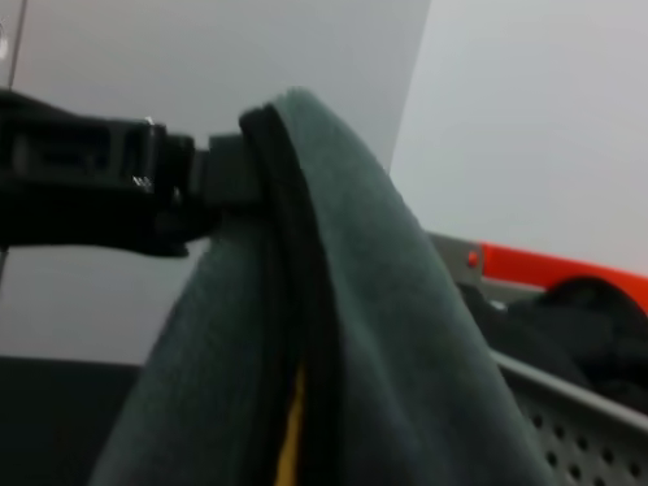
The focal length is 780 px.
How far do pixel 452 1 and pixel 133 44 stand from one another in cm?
30.2

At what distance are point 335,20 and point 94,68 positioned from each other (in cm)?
22.8

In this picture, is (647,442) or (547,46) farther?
(547,46)

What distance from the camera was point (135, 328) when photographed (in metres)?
0.71

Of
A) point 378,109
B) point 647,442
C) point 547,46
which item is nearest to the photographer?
point 647,442

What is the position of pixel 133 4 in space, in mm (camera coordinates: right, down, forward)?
(-158, -198, 650)

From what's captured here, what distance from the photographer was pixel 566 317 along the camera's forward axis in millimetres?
374

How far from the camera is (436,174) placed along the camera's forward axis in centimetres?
72.6

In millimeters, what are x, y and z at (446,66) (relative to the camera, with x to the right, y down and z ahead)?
(114, -165, 740)

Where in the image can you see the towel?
(377, 348)

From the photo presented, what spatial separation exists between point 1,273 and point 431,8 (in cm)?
46.7

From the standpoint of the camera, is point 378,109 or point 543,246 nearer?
point 543,246

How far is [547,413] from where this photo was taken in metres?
0.28

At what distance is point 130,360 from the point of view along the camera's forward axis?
71.3 centimetres

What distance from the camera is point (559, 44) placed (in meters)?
0.64

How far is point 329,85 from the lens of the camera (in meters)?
0.74

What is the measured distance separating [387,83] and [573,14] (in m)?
0.20

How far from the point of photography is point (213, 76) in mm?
692
